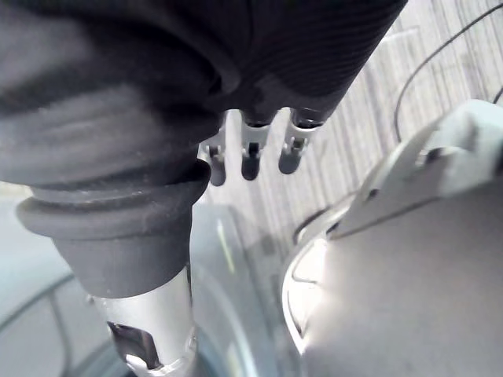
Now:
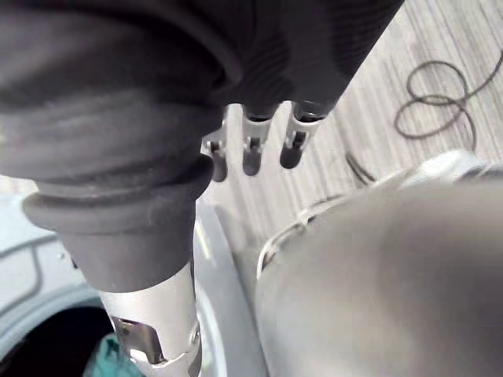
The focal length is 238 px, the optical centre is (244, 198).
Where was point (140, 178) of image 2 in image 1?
on the gripper
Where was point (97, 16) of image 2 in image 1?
on the gripper
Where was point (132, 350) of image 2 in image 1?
on the gripper
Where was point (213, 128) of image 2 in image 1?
on the gripper
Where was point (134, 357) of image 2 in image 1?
on the gripper
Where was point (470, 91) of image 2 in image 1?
out of view
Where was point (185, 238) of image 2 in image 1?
on the gripper
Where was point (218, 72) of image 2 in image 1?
on the gripper
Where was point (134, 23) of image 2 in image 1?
on the gripper
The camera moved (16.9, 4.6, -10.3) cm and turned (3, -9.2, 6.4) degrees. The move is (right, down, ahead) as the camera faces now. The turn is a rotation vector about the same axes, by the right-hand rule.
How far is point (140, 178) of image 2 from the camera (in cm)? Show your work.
Same point in image 1: it moves with the camera, so can't triangulate
Estimated depth ≈ 5.3 cm
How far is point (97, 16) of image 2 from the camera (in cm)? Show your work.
Same point in image 1: it moves with the camera, so can't triangulate
Estimated depth ≈ 3.7 cm
